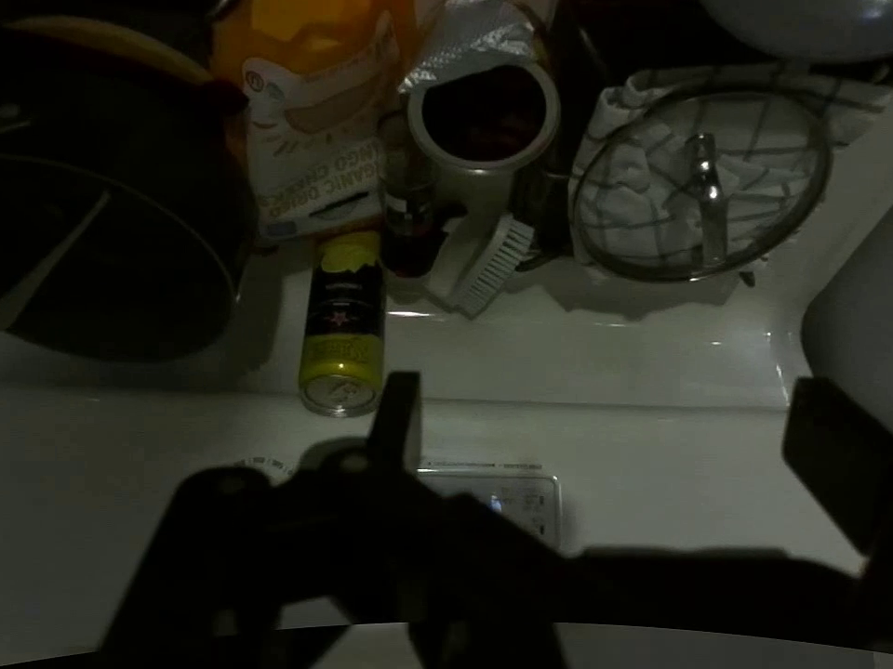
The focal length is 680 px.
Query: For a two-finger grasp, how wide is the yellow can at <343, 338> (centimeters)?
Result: I'd say 5.5 cm.
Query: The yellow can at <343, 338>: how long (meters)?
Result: 0.139 m, roughly.
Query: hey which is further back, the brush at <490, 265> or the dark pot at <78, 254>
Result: Probably the brush.
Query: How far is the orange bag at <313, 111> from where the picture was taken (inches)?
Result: Close to 15.2 in.
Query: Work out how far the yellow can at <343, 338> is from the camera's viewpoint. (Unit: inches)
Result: 18.2 in, roughly.
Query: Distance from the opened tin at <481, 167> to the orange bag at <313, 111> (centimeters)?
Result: Roughly 10.2 cm.
